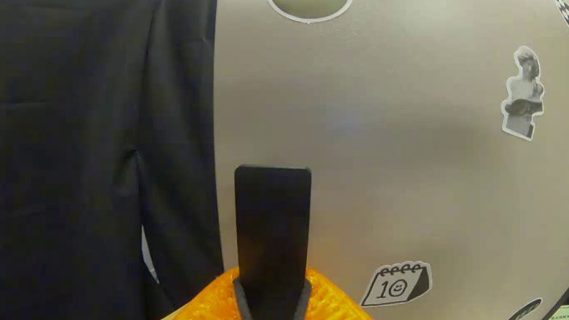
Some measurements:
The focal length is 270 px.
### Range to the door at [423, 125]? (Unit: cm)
From where the picture was taken, the door at [423, 125] is about 14.0 centimetres away.

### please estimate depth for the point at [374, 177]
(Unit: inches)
From the lens, the point at [374, 177] is about 5.8 inches away.

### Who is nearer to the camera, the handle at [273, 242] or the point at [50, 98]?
Between the handle at [273, 242] and the point at [50, 98], the one that comes first in depth is the handle at [273, 242].

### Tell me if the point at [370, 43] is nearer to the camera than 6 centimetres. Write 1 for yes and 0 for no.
0

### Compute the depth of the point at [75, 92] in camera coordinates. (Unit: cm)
From the viewpoint of this photo, the point at [75, 92] is 60.5 centimetres away.

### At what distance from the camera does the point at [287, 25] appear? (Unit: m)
The z-distance from the camera to the point at [287, 25] is 0.142 metres.

